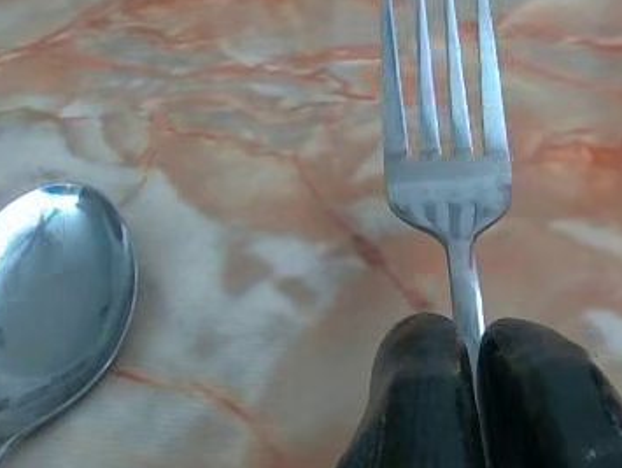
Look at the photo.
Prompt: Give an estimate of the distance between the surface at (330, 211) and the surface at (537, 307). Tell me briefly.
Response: Somewhere around 55 millimetres.

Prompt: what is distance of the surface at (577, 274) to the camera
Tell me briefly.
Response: About 143 millimetres from the camera.

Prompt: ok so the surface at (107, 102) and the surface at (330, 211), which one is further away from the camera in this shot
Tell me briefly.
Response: Probably the surface at (107, 102).

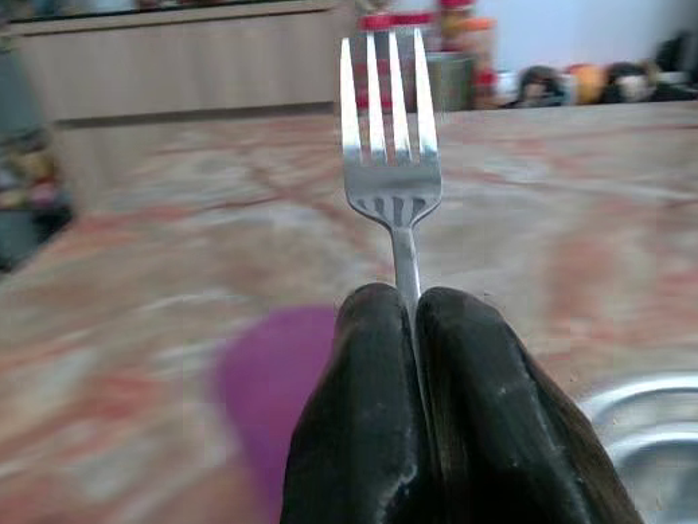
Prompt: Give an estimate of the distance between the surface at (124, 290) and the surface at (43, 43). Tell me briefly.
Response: Somewhere around 720 millimetres.

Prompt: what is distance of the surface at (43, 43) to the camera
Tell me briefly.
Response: About 915 millimetres from the camera.

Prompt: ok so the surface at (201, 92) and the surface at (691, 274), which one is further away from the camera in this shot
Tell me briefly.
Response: Probably the surface at (201, 92).

